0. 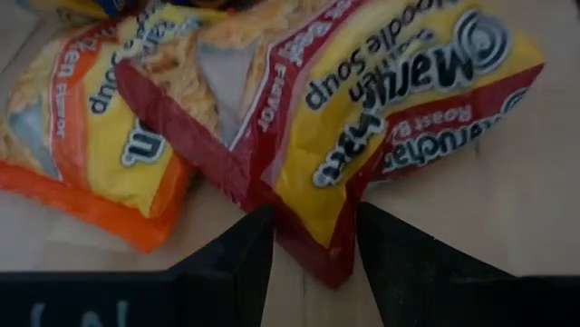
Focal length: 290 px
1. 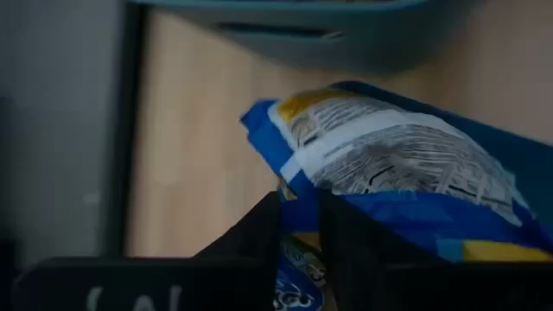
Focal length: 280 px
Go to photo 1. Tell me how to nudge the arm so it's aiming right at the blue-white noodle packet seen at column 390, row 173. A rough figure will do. Right 31mm, up 15mm.
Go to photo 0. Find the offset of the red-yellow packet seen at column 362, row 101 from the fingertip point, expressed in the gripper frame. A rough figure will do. Right 13mm, up 43mm, forward 1mm.
